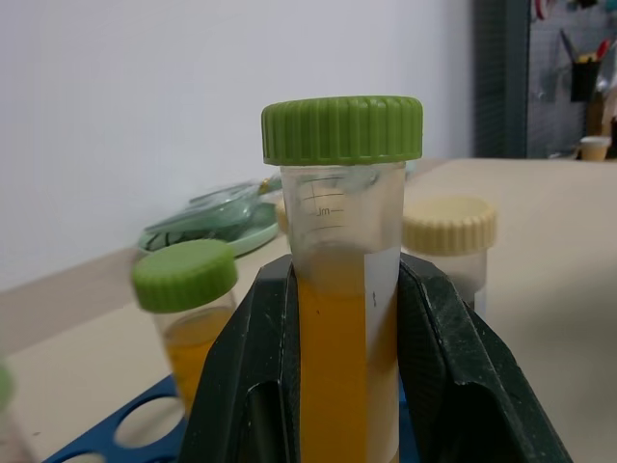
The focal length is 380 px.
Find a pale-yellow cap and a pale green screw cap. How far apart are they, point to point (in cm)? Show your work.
Pale-yellow cap: pixel (455, 226), depth ≈ 12.8 cm
Pale green screw cap: pixel (187, 275), depth ≈ 11.9 cm
Difference across the image ≈ 8.9 cm
Depth difference = 12.8 - 11.9 = 0.9 cm
Straight-line distance = √(difference across the image² + depth difference²) = √(8.9² + 0.9²) = 8.9 cm
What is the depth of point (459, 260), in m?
0.13
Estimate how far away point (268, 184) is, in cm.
50.6
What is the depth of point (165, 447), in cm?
14.9
